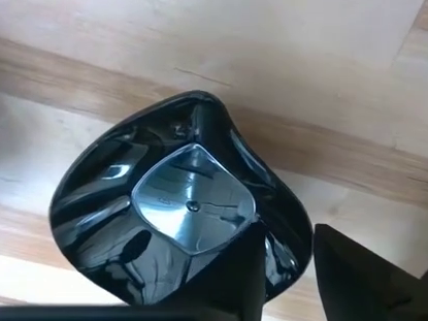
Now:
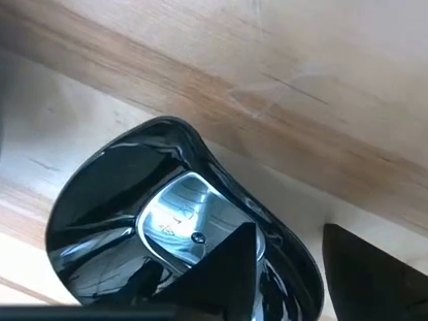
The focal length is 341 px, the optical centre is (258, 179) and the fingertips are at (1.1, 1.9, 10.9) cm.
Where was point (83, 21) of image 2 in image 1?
[15, 46]
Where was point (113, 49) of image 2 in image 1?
[47, 66]
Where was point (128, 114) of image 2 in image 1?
[71, 120]
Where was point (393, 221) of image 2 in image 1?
[312, 176]
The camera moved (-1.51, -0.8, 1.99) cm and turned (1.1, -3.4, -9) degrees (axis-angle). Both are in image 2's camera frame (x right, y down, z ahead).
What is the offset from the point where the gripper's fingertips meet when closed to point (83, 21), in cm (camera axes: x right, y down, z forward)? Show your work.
Same point in image 1: (15, 46)
Lens distortion: small
Corrected for the turn = (15, 46) rotated by (-1.1, 3.4, 9) degrees = (68, 25)
Shift in x = 68 - 83 = -15 px
Pixels from centre = 68 - 258 = -190 px
Depth = (focal length * move right - pixels from centre * move ahead) / shift = (341 * (-1.51) - (-190) * 1.99) / (-15) = (-514.91 - (-378.1)) / (-15) = -136.81 / (-15) = 9.1 cm
Right of the camera = (x - centre x) * depth / focal length = (83 - 258) * 9.1 / 341 = -4.7 cm
Down from the camera = (y - centre y) * depth / focal length = (21 - 179) * 9.1 / 341 = -4.2 cm
Offset = (right, down, depth) - fingertips = (-4.7, -4.2, 9.1) - (1.1, 1.9, 10.9) = (-5.8, -6.1, -1.8) cm
Between the fingers? no
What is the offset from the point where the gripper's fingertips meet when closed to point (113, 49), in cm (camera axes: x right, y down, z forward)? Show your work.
Same point in image 1: (47, 66)
Lens distortion: small, but there's too little parallax to triangulate reliably
Depth by eye ≈ 9.2 cm
Right of the camera = (x - centre x) * depth / focal length = (113 - 258) * 9.2 / 341 = -3.9 cm
Down from the camera = (y - centre y) * depth / focal length = (49 - 179) * 9.2 / 341 = -3.5 cm
Offset = (right, down, depth) - fingertips = (-3.9, -3.5, 9.2) - (1.1, 1.9, 10.9) = (-5.0, -5.4, -1.7) cm
Between the fingers? no
